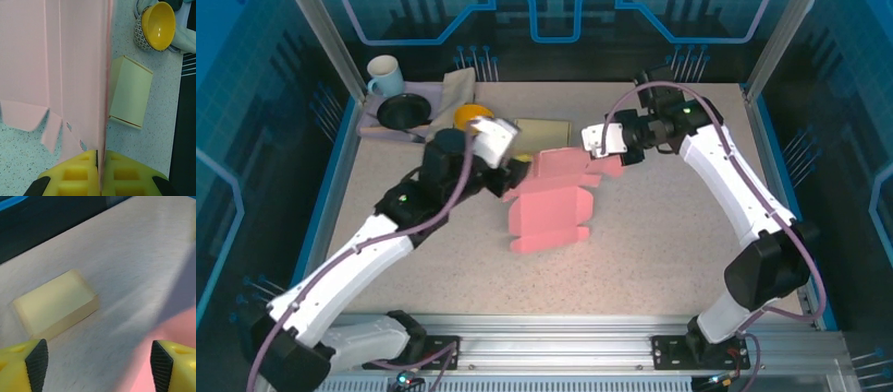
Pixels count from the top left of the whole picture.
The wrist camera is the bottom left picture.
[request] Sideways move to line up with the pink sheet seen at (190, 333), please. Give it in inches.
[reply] My estimate is 1.7 inches to the right.
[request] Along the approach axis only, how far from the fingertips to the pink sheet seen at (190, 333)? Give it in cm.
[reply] I'd say 0.6 centimeters.
